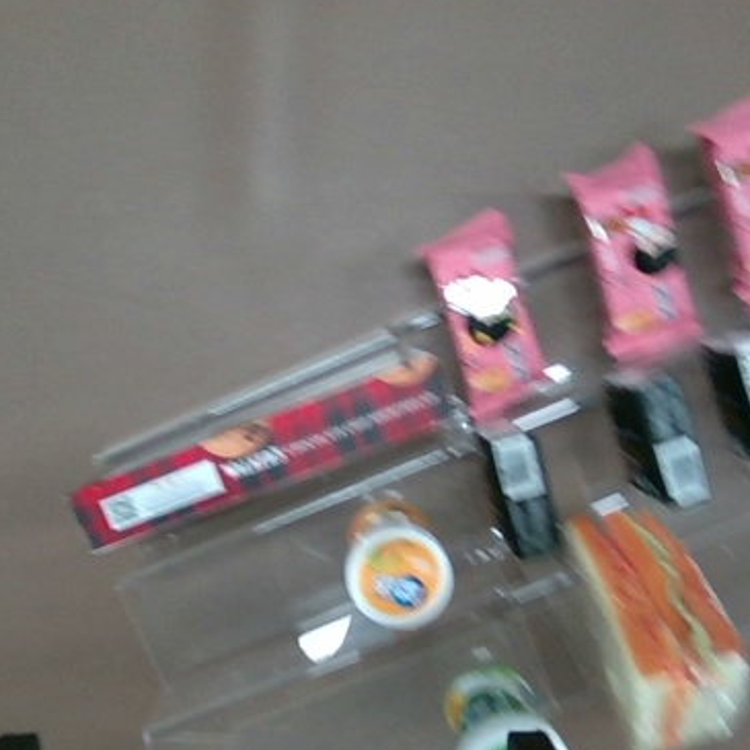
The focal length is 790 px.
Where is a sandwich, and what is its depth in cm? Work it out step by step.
Location: (672, 646)
Edges: (625, 513), (701, 743)
Size in the image = sqrt((701 - 625)**2 + (743 - 513)**2) = 242 px
Actual size ~ 11.9 cm
Distance from the camera = focal length * actual size / size in the image = 790 * 11.9 / 242 = 38.8 cm
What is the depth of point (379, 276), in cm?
57.1
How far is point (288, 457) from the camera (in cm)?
47.5
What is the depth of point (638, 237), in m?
0.496
